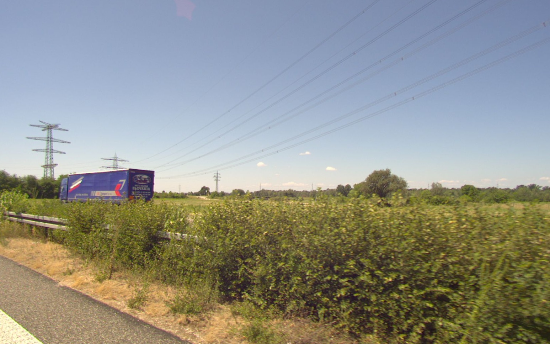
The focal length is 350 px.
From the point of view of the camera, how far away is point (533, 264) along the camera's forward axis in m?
2.48

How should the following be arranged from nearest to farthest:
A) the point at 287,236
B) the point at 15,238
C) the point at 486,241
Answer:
1. the point at 486,241
2. the point at 15,238
3. the point at 287,236

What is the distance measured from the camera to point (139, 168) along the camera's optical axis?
1171 inches

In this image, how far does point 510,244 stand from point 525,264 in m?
0.24

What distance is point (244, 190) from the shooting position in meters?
5.26

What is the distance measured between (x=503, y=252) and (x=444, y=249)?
0.49m

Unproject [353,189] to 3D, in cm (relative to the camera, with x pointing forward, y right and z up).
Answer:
(436, 96, -21)

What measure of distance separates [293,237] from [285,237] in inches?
18.2

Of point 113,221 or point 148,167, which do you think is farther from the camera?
point 148,167

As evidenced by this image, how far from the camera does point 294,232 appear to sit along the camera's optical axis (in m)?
16.8

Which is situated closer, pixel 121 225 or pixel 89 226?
pixel 121 225

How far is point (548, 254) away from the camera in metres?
2.77

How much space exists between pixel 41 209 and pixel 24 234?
1.25 meters

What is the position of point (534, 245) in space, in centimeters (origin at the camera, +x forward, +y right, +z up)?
(277, 198, -55)

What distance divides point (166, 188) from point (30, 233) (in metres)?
20.2

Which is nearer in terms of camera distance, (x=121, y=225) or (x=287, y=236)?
(x=121, y=225)

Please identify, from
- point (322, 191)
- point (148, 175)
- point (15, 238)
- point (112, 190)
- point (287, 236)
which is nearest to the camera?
point (322, 191)

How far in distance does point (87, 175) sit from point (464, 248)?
39.4 metres

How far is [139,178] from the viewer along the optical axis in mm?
29728

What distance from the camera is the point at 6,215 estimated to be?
12.5m

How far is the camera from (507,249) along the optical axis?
2.78 m

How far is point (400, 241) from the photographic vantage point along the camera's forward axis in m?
3.41

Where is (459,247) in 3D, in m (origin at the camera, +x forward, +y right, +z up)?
(3.08, 1.58, -0.63)
